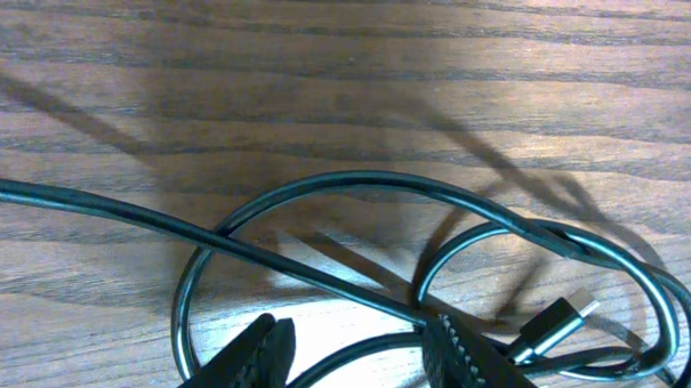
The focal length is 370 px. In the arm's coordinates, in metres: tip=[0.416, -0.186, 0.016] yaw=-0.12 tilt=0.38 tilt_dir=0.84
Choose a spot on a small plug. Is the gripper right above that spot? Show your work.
Small plug: at (559, 320)
Spot straight below the gripper: (341, 302)
Offset right in the image ~ 0.068 m
Offset up in the image ~ -0.006 m
Image right, in the arm's axes = (cos(yaw), sin(yaw)) = (cos(-0.12), sin(-0.12)) = (0.993, -0.120)
Image up, in the arm's axes = (-sin(yaw), cos(yaw)) = (0.120, 0.993)
Move = offset right * image right + offset up * image up = 0.068 * (0.993, -0.120) + (-0.006) * (0.120, 0.993) = (0.067, -0.014) m
Target = tip + move = (0.416, -0.186) + (0.067, -0.014) = (0.483, -0.200) m
Distance to move = sqrt(0.067**2 + (-0.014)**2) = 0.068 m
Lined up (within 0.02 m)? 0.068 >= 0.02, so no
